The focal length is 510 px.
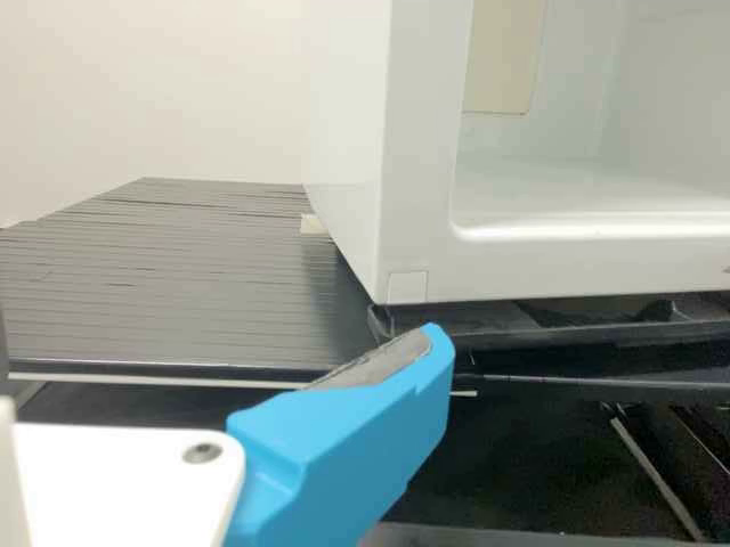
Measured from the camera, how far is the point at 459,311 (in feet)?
0.822

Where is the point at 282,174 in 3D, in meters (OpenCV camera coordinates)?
(-0.134, -0.159, 0.836)

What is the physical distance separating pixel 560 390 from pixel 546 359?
0.059ft

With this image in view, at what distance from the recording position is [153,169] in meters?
0.840

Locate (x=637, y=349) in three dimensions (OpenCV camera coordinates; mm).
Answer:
(152, 43, 288)

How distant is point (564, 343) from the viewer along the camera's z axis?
24.8 cm

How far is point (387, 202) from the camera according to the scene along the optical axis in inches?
8.53

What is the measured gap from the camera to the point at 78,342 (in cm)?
28.1

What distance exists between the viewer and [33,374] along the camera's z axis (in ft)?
0.862

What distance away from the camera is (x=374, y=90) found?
0.699 feet

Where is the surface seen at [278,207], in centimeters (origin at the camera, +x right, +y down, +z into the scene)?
(-10.3, -7.8, 61.6)

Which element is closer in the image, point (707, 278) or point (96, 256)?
point (707, 278)

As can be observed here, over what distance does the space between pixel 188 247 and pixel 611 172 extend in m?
0.363

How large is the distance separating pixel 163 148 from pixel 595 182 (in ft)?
2.219

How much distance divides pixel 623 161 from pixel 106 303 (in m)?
0.407

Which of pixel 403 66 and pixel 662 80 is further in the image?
pixel 662 80

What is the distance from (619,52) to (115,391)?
1.461ft

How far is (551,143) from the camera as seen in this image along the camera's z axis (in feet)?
1.510

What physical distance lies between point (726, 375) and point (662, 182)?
17.0cm

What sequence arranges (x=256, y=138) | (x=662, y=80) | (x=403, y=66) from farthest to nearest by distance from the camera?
1. (x=256, y=138)
2. (x=662, y=80)
3. (x=403, y=66)

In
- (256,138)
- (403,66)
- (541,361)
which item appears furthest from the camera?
(256,138)

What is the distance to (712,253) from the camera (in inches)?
9.34
